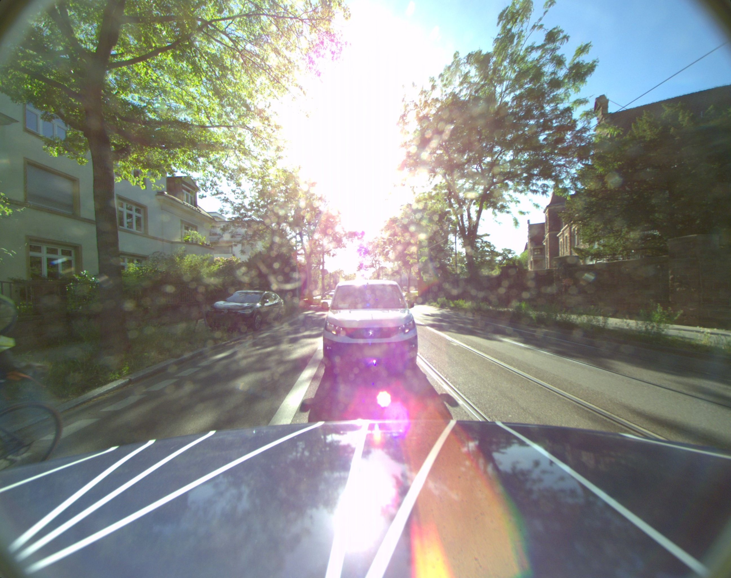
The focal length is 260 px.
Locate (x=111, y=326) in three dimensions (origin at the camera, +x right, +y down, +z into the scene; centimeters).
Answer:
(-524, 71, 527)

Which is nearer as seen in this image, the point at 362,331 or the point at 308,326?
the point at 362,331

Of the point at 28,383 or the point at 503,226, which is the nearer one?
the point at 28,383

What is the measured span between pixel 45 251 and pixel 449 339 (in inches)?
680

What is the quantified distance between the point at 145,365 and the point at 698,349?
11948 mm

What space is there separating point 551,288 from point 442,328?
752 cm

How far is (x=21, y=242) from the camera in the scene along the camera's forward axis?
1025cm

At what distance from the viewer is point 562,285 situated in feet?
41.9

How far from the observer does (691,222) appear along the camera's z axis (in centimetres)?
1281

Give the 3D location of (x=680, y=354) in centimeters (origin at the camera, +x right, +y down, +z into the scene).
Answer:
(692, 137, 567)

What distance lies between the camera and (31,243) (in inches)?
420

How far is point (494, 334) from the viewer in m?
9.20

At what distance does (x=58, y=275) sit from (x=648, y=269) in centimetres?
2388

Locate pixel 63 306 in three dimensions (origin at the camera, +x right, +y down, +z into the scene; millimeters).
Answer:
(-8594, 417, 7264)

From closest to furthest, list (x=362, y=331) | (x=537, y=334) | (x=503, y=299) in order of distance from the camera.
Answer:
(x=362, y=331) < (x=537, y=334) < (x=503, y=299)

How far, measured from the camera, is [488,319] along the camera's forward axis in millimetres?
13024

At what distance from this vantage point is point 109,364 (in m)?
5.16

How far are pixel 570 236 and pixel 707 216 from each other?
3633cm

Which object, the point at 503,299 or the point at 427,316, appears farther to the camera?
the point at 503,299

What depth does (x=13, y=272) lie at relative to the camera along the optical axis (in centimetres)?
1000

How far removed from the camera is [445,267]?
6634 cm

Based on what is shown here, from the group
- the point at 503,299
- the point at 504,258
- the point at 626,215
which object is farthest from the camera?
the point at 504,258

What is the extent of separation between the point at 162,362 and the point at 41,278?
35.3ft
